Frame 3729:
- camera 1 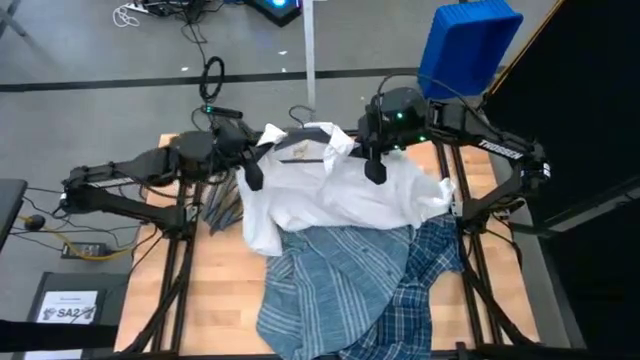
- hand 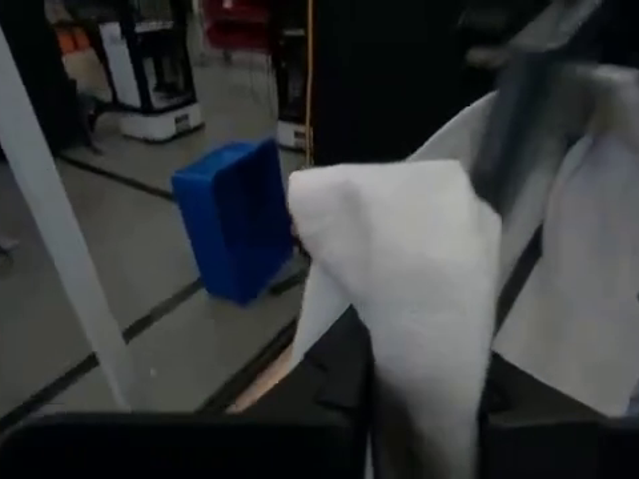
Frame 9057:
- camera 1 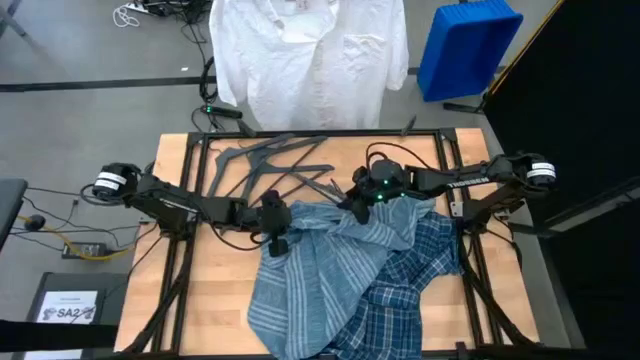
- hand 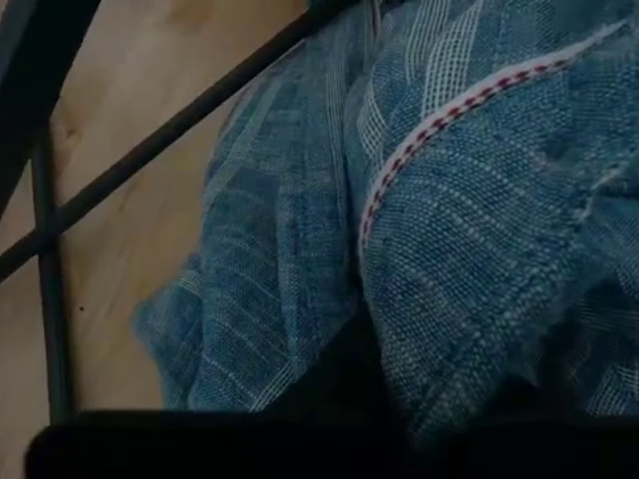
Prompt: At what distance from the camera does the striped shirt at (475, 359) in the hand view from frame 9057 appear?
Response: That's 0.07 m.

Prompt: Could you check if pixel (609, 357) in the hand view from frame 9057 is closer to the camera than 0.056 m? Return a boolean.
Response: false

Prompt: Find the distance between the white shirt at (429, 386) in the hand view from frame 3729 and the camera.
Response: Approximately 0.07 m.

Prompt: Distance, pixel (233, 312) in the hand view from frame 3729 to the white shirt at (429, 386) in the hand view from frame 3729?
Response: Roughly 1.77 m.

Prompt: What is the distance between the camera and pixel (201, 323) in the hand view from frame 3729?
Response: About 1.73 m from the camera.

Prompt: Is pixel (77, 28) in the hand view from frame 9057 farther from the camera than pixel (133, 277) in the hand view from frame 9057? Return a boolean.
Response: false

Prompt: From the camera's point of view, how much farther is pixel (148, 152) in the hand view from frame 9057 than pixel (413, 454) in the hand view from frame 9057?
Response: Roughly 0.19 m.

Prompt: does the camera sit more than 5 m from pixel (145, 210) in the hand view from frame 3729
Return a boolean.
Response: false

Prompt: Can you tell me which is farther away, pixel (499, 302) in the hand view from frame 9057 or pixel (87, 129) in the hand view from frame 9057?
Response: Pixel (87, 129) in the hand view from frame 9057 is the farther one.

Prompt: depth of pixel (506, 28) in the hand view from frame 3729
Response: It's roughly 0.26 m from the lens.

